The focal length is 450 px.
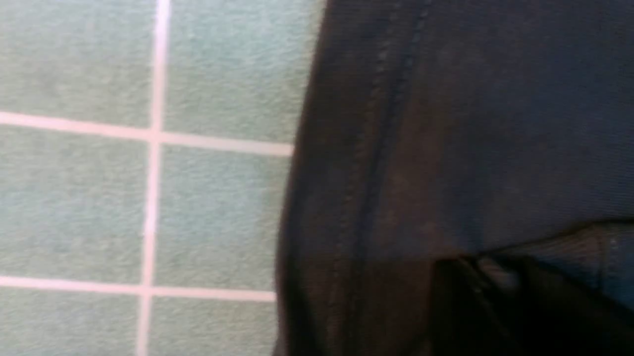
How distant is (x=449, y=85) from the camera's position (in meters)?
0.10

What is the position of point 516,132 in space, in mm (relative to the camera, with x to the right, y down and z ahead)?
(47, -12, 106)

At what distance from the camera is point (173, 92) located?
0.325ft

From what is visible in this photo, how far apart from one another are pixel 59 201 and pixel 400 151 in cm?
8.0

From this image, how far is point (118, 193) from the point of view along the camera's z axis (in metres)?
0.10

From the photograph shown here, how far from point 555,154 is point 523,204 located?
0.01 metres

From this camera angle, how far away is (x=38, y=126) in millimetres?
98

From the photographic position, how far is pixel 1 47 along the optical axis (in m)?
0.09

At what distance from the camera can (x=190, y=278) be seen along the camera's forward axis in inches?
4.49

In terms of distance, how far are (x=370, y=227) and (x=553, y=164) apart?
46mm

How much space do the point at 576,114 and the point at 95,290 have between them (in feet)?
0.41

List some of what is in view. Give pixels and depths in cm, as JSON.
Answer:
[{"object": "shirt", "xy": [446, 123], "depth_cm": 10.5}]

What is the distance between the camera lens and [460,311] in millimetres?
93

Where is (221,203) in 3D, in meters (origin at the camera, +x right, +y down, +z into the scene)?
(-0.024, 0.005, 0.109)

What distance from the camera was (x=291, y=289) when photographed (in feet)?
0.37
